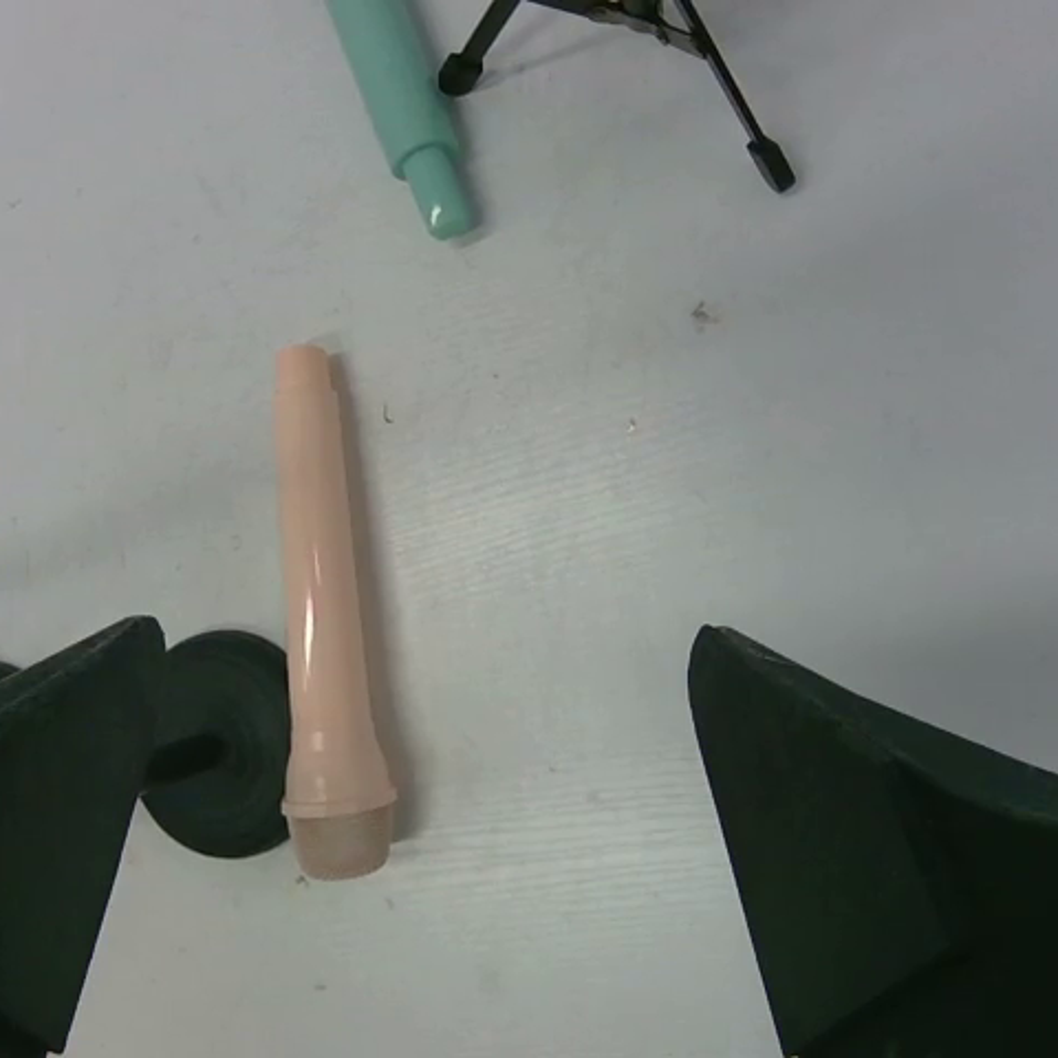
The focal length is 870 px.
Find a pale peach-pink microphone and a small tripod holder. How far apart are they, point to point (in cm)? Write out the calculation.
Pale peach-pink microphone: pixel (338, 805), depth ≈ 35.6 cm
Small tripod holder: pixel (459, 76), depth ≈ 37.6 cm
Gap in the image plane ≈ 31.5 cm
Depth gap = 37.6 - 35.6 = 2.0 cm
Distance = √(gap in the image plane² + depth gap²) = √(31.5² + 2.0²) = 31.6 cm
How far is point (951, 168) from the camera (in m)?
0.319
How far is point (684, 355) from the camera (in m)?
0.353
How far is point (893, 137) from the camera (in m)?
0.327
